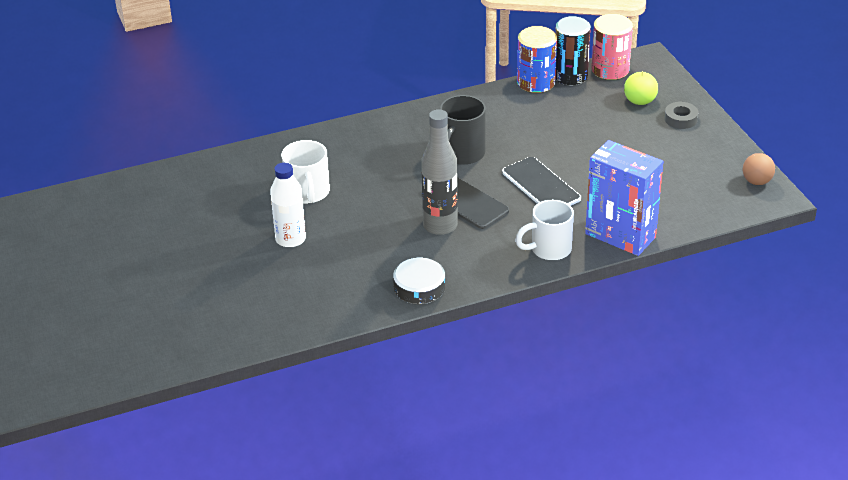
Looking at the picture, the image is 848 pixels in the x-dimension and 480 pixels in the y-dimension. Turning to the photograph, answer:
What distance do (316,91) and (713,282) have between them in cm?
138.0

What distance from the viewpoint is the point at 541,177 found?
276.1 centimetres

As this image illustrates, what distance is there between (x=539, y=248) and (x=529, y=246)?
1.7 cm

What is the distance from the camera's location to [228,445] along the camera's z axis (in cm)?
351.7

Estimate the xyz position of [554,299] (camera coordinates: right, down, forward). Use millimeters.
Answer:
(328, 150, 3876)

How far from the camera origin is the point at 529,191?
2731 mm

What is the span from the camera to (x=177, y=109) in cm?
455.0

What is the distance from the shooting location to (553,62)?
2949mm

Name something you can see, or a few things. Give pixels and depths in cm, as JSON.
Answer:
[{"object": "bottle", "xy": [287, 207], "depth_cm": 258.3}, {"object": "can", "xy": [419, 280], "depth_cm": 251.3}]

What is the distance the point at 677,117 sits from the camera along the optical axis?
2.88 meters

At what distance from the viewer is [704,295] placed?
387.6cm

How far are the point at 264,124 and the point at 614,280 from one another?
3.888ft

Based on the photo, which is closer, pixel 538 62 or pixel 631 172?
pixel 631 172

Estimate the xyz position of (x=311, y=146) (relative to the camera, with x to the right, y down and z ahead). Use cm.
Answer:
(-20.0, -16.7, 274.4)

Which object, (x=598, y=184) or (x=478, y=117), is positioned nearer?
(x=598, y=184)

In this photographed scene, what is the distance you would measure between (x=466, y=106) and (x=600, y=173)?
14.60 inches

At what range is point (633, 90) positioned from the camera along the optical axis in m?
2.91

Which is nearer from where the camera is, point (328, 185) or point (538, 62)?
point (328, 185)
